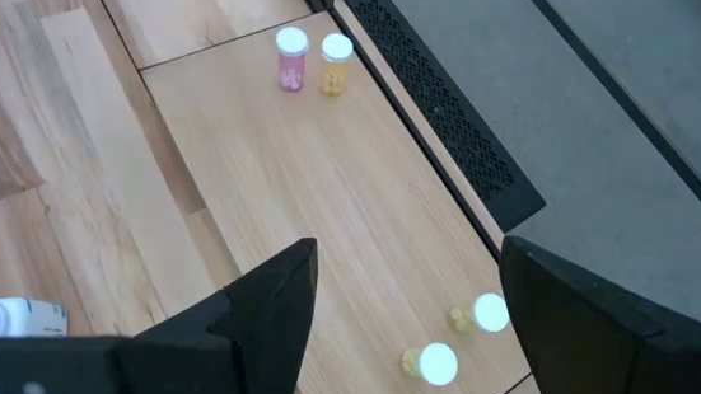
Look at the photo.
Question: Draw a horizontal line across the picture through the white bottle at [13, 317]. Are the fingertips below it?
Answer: No.

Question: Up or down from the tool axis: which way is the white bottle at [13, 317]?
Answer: Go down.

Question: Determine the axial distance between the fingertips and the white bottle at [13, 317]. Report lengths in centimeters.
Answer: Estimated 12.9 cm.

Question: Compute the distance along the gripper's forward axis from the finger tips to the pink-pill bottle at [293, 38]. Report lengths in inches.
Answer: 10.8 in from the fingertips.

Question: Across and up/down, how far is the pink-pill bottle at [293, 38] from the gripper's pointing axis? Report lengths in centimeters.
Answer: Shift 7.9 cm left and 5.0 cm up.

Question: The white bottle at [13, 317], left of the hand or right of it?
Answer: Left, as far as I can tell.

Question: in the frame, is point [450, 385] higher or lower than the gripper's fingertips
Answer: In the frame, point [450, 385] appears lower than the gripper's fingertips.

